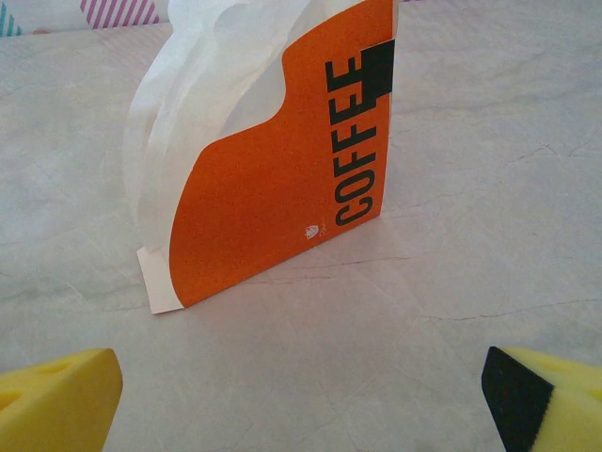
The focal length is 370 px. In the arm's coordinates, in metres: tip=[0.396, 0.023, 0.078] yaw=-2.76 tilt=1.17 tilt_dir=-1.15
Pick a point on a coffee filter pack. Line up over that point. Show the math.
Coffee filter pack: pixel (273, 159)
Where the gripper would land: (317, 429)
Error right in the picture ≈ -0.010 m
Error up in the picture ≈ 0.079 m
Picture right, in the arm's axes = (cos(yaw), sin(yaw)) = (cos(-2.76), sin(-2.76)) = (-0.928, -0.372)
Picture up, in the arm's axes = (-sin(yaw), cos(yaw)) = (0.372, -0.928)
Move = error right * picture right + error up * picture up = -0.010 * (-0.928, -0.372) + 0.079 * (0.372, -0.928) = (0.039, -0.070) m
Goal = tip + move = (0.396, 0.023) + (0.039, -0.070) = (0.435, -0.047) m
Distance to move = sqrt(0.039^2 + (-0.070)^2) = 0.080 m
Already lined up (within 0.02 m)? 0.080 >= 0.02, so no
